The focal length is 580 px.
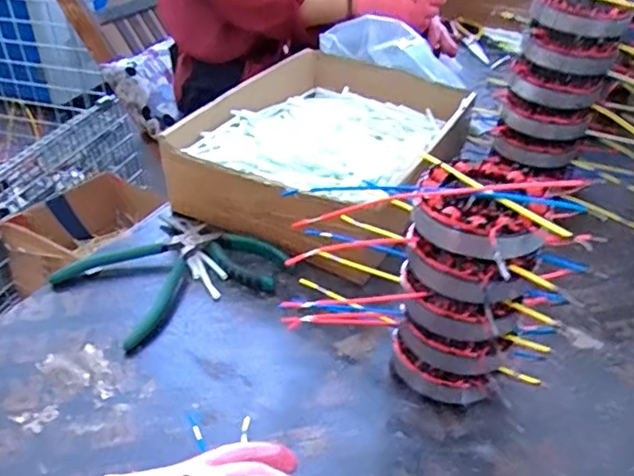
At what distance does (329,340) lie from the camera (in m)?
0.491

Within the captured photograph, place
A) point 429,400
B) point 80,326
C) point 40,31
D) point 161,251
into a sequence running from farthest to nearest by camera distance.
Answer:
point 40,31, point 161,251, point 80,326, point 429,400

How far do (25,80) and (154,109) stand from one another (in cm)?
45.5

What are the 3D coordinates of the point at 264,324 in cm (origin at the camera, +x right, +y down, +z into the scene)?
(-4.5, 7.5, 50.1)

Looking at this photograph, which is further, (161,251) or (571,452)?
(161,251)

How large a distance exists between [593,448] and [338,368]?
0.634ft

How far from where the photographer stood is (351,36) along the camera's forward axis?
2.531 ft

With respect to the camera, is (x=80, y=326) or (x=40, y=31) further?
(x=40, y=31)

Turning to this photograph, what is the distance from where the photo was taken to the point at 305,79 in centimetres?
77.4

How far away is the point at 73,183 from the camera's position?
4.090 ft

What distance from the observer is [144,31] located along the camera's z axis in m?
1.295

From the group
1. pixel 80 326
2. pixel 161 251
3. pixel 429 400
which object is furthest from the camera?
pixel 161 251

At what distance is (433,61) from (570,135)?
213 mm

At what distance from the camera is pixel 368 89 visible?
831mm

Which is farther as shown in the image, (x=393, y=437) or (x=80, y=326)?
(x=80, y=326)

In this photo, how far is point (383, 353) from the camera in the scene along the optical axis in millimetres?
479

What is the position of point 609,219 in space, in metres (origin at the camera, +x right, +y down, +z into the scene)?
(0.322, -0.020, 0.638)

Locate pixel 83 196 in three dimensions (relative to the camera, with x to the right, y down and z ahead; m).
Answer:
(-0.525, -0.093, 1.303)

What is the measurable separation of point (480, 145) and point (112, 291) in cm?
41.6

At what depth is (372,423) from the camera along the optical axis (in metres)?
0.429

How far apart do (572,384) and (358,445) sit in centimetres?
18.3

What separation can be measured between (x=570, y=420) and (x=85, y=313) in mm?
405

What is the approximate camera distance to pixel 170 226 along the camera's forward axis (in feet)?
1.983
